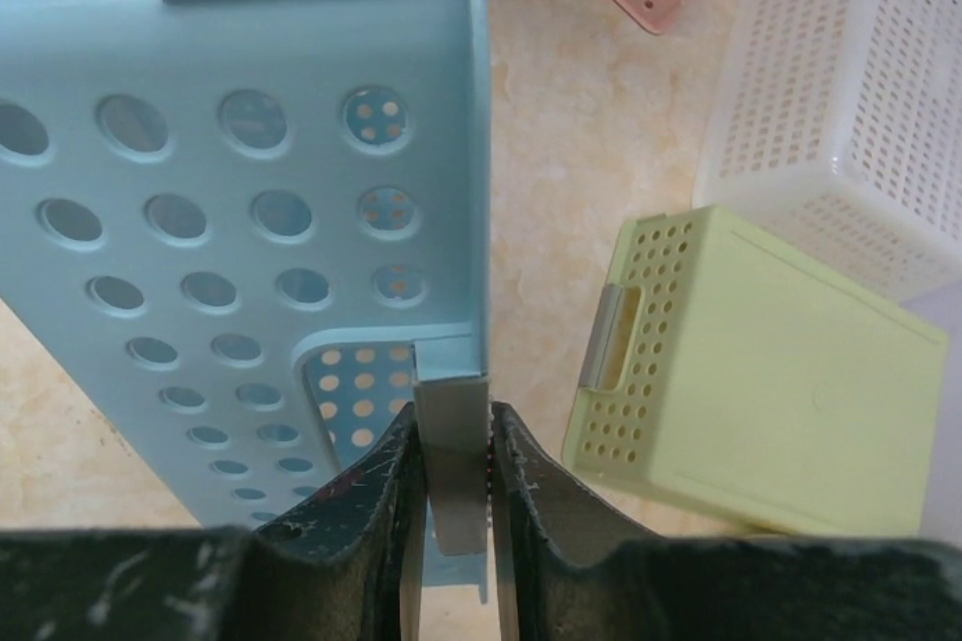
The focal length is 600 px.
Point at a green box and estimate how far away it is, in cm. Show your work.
Location: (779, 403)
Edges: (731, 521), (803, 252)
Span in the image = √((803 − 731)² + (521 − 252)²) = 278 px
Real span ≈ 19.5 cm
Depth = focal length × real span / span in the image = 600 × 19.5 / 278 = 42.1 cm
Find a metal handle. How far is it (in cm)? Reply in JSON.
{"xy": [451, 411], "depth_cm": 11.5}
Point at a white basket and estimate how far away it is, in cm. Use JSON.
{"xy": [876, 126], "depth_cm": 43.7}
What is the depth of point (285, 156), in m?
0.092
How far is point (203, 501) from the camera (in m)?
0.193
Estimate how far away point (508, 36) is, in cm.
43.5
